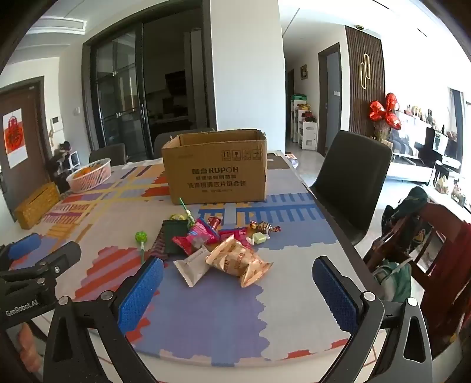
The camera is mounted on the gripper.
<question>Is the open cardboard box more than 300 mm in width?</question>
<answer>No</answer>
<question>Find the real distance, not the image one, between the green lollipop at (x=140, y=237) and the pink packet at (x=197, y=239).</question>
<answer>Straight line: 124 mm.</answer>
